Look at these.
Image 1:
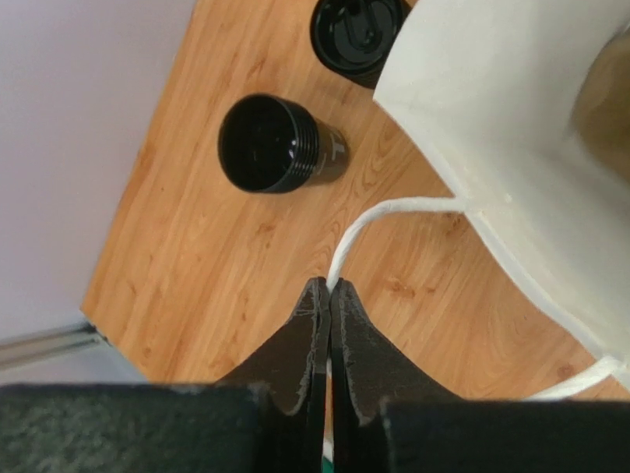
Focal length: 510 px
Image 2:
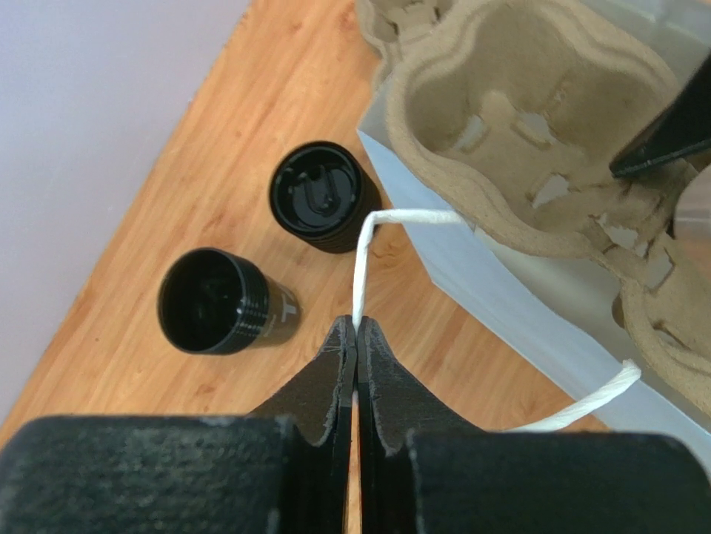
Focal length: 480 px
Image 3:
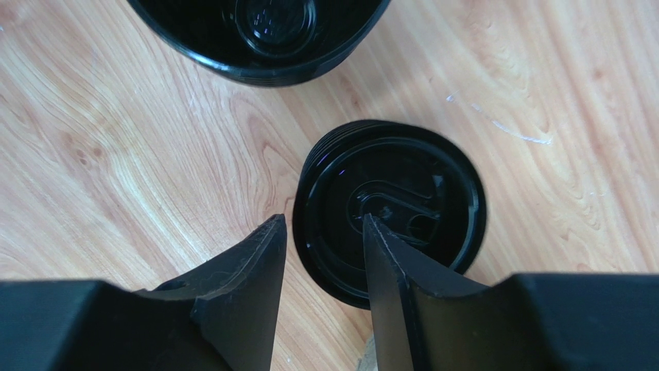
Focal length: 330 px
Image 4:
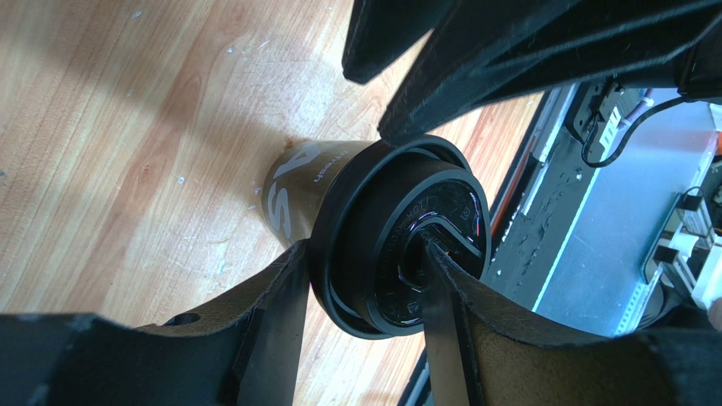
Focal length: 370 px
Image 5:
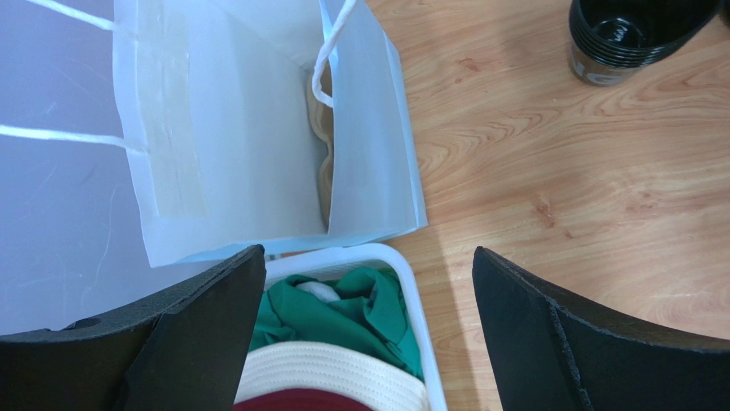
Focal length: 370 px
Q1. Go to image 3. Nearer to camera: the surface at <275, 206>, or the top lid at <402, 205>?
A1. The top lid at <402, 205>

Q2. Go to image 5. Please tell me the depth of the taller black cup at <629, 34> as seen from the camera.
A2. 33 cm

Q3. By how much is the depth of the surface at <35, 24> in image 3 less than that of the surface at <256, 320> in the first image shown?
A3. 42 cm

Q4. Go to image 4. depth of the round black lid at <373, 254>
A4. 12 cm

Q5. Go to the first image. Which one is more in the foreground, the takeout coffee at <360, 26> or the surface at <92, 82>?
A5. The takeout coffee at <360, 26>

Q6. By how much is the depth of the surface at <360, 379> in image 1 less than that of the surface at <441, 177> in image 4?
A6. 6 cm

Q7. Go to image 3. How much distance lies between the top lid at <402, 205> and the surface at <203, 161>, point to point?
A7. 14 cm

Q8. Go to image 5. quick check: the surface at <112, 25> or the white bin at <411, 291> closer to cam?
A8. The surface at <112, 25>

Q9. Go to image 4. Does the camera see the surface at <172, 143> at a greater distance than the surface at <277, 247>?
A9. No

